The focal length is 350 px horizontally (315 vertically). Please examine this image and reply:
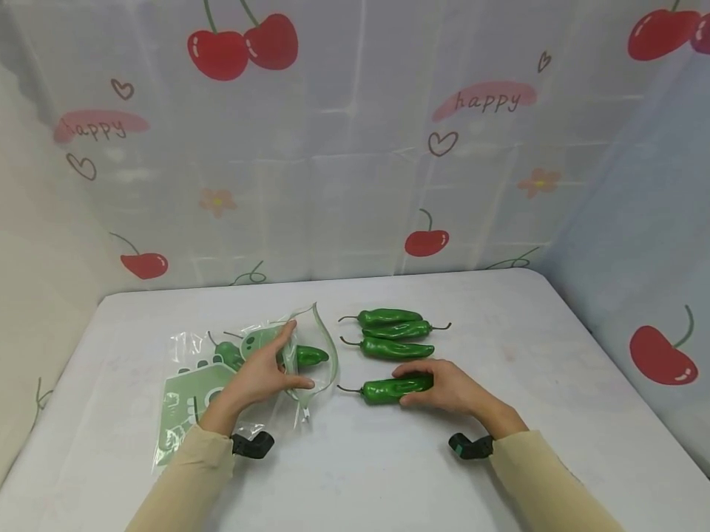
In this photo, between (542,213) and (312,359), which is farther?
(542,213)

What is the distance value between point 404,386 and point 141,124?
2.030 ft

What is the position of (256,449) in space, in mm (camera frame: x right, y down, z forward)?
(-132, 274, 461)

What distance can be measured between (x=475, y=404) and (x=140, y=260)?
68.7cm

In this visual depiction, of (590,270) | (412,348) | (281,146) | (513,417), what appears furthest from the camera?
(590,270)

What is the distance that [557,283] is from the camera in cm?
82.5

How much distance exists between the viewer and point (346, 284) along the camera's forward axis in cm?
81.9

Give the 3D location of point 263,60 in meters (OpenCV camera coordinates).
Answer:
(-0.127, -0.318, 0.480)

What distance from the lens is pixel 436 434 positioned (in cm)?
56.0

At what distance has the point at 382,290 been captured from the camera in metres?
0.803

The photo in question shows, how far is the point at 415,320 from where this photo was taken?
2.314 ft

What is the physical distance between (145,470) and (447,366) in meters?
0.483

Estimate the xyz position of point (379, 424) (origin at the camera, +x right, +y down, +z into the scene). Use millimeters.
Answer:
(38, 281, 572)

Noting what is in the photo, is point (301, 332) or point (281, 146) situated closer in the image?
point (281, 146)

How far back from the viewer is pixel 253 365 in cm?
50.6

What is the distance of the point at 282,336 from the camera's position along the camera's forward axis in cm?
55.6

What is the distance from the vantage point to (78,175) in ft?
1.808

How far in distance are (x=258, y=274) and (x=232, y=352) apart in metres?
0.231

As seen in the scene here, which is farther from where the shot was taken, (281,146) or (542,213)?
(542,213)

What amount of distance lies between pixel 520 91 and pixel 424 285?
1.440 feet

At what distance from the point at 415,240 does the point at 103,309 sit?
701mm

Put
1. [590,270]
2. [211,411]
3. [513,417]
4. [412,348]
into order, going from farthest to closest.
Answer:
[590,270] > [412,348] > [513,417] > [211,411]

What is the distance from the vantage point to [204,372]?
60.6cm
